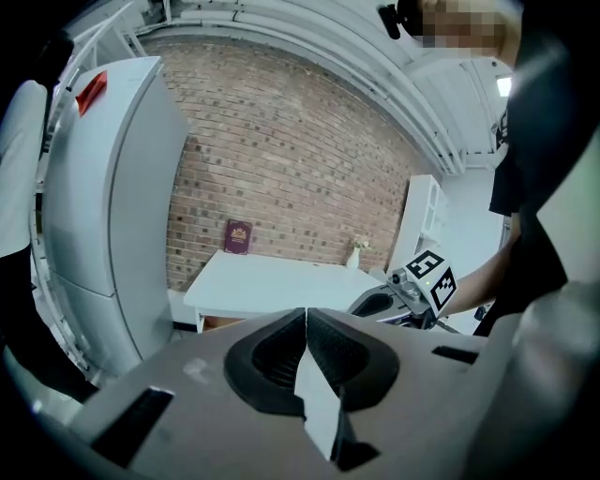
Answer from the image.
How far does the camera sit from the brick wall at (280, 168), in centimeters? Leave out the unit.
91.6
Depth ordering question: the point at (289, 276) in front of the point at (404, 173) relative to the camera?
Yes.
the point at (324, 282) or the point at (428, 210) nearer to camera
point at (324, 282)
